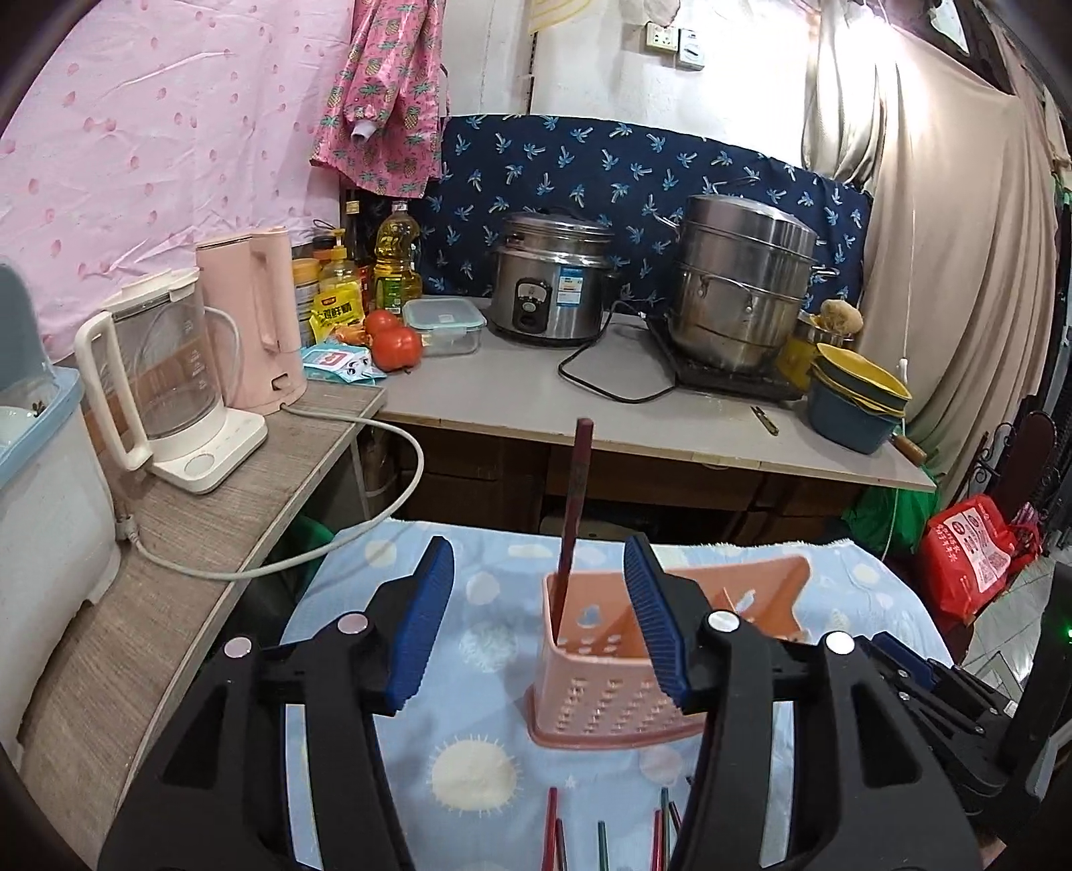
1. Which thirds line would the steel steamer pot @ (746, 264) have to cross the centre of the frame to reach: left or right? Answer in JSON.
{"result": "left"}
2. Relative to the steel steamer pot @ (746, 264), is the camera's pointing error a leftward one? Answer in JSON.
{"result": "yes"}
